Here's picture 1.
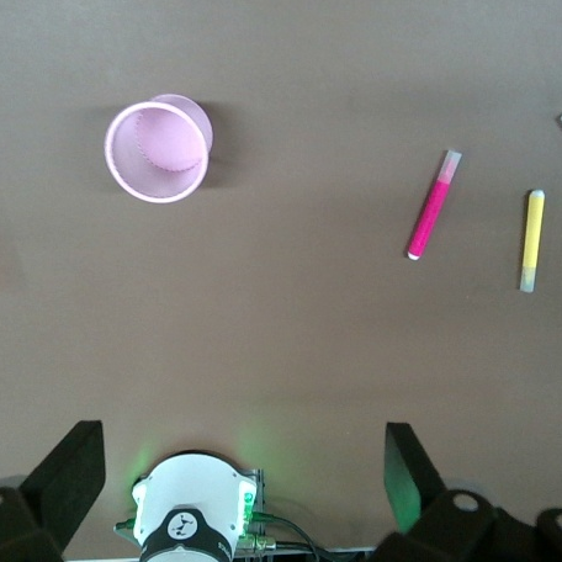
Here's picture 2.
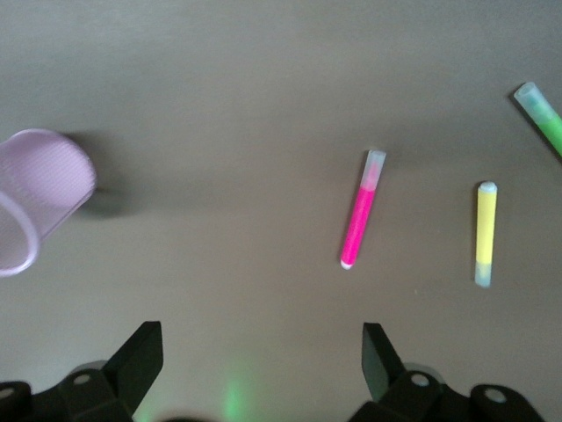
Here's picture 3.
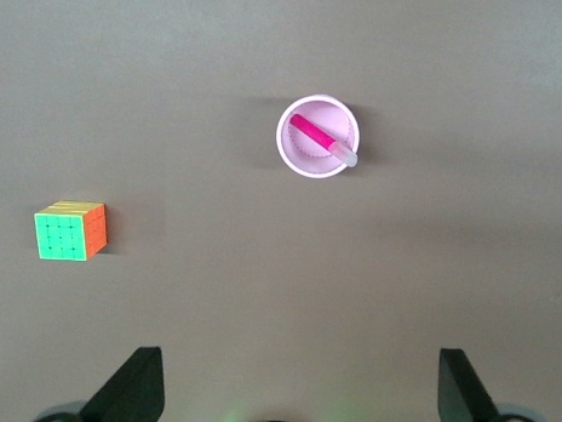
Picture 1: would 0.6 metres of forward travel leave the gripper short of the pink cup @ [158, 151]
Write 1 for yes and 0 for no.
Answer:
0
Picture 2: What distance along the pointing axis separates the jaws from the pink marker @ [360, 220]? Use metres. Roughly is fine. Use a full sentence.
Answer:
The forward offset of the pink marker @ [360, 220] from the gripper's fingertips along the gripper's axis is 0.18 metres.
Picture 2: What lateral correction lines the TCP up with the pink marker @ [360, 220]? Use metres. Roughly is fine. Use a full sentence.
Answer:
The off-center distance of the pink marker @ [360, 220] from the gripper centerline is 0.09 metres to the right.
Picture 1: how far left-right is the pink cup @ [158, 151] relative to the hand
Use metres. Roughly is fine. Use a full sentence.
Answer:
Seen from the wrist camera, the pink cup @ [158, 151] is offset from the fingertips by 0.11 metres to the left.
